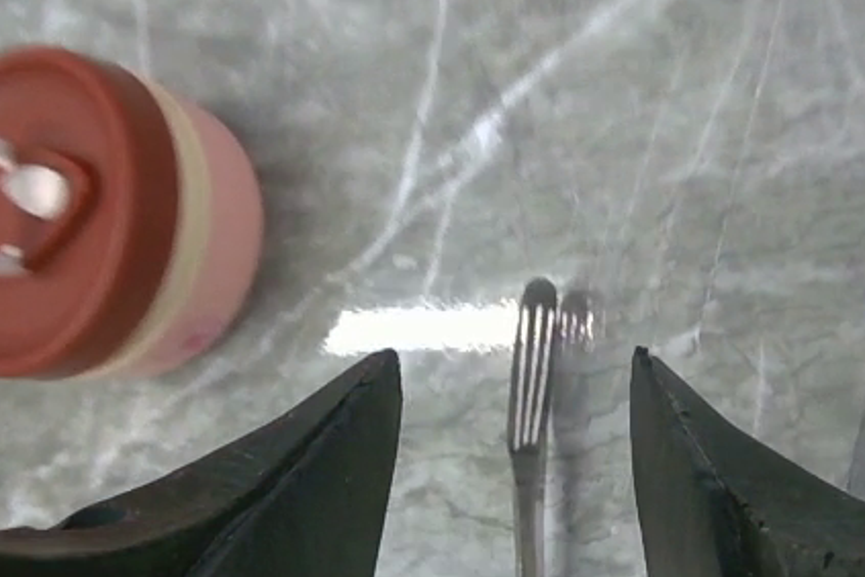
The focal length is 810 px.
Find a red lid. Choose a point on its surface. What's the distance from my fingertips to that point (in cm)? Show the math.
Where the fingertips would meet: at (510, 374), depth ≈ 14.9 cm
Red lid: at (76, 115), depth ≈ 26.7 cm
Forward = object depth - fingertip depth = 26.7 - 14.9 = 11.8 cm
Right of the fingertips ≈ -14.9 cm
Down from the fingertips ≈ -7.1 cm
Total distance = sqrt(forward^2 + right^2 + down^2) = sqrt(11.8^2 + (-14.9)^2 + (-7.1)^2) = 20.3 cm
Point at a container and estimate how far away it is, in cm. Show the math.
Location: (84, 211)
Opposite edges: (80, 54), (80, 375)
Span in pixels = 375 - 54 = 321 px
Physical span ≈ 10.6 cm
Depth = focal length * physical span / span in pixels = 810 * 10.6 / 321 = 26.7 cm
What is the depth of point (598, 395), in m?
0.27
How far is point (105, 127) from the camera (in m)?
0.26
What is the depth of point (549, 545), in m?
0.27
